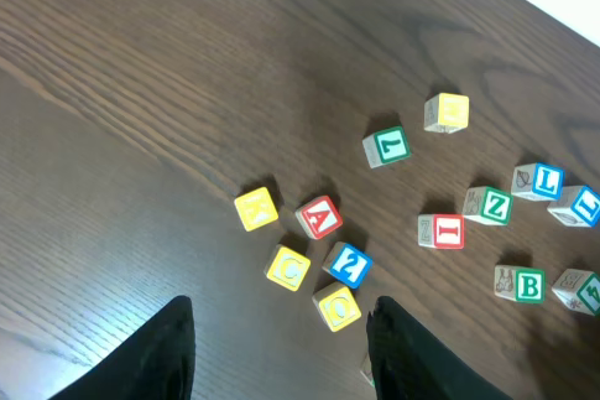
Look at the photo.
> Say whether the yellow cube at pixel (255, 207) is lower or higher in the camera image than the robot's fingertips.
higher
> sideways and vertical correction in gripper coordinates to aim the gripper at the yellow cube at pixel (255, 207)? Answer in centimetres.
2.0 cm left, 10.4 cm down
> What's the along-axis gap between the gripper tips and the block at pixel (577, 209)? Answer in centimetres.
~26.3 cm
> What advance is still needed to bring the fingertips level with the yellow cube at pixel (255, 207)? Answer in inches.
~9.1 in
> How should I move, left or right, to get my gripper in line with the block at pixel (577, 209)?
right
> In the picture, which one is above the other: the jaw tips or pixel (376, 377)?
the jaw tips
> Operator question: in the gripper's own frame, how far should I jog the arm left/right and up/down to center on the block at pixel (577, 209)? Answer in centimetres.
29.0 cm right, 12.6 cm down
